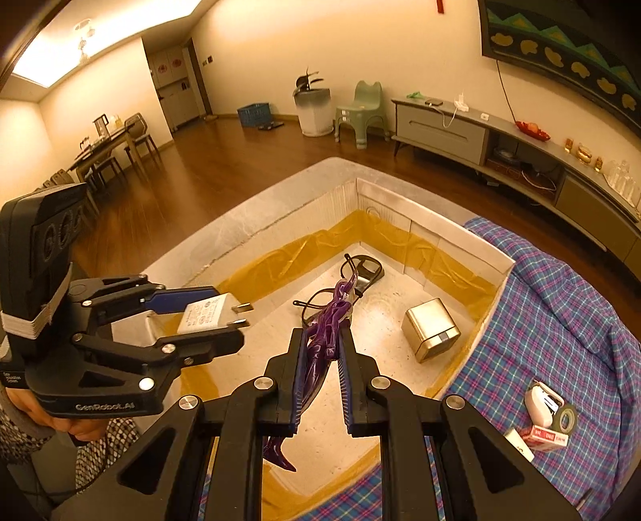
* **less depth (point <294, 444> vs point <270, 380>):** point <270, 380>
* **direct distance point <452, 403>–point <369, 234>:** 30.4 centimetres
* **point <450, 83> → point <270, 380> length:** 183.5 centimetres
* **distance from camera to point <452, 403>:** 6.3 centimetres
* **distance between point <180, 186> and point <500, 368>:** 234.0 centimetres
